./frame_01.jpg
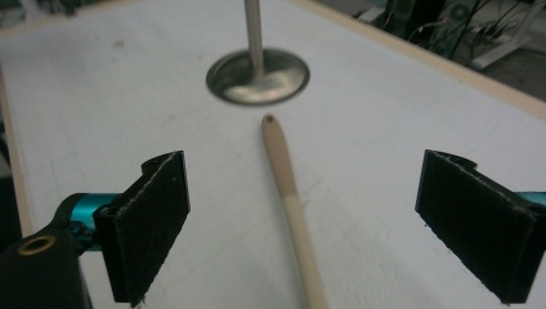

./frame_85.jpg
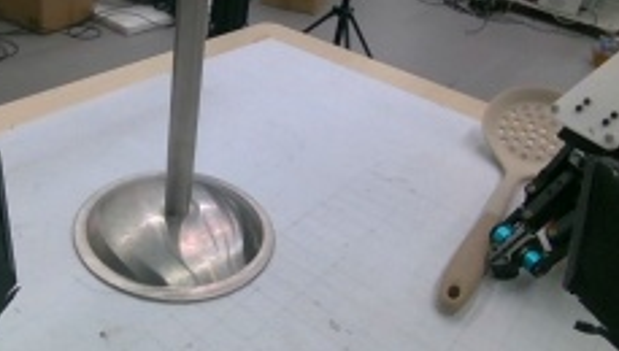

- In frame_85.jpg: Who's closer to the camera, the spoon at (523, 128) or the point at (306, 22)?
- The spoon at (523, 128), it seems.
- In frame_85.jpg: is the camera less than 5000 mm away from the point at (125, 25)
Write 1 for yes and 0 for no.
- 1
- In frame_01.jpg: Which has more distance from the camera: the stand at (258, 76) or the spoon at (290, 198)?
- The stand is farther.
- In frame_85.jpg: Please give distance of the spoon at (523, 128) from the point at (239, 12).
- My estimate is 1402 mm.
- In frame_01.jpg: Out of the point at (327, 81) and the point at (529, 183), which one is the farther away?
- The point at (327, 81) sits farther back.
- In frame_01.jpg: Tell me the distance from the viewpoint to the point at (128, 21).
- I'd say 536 mm.
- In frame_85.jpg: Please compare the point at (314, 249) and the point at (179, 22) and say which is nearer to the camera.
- The closer one is the point at (179, 22).
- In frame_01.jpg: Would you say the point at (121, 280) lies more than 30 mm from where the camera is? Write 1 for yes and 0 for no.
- 1
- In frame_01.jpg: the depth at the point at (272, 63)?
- Somewhere near 405 mm.
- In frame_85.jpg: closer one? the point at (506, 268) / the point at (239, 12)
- the point at (506, 268)
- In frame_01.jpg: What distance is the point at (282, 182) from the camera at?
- It's roughly 259 mm from the lens.
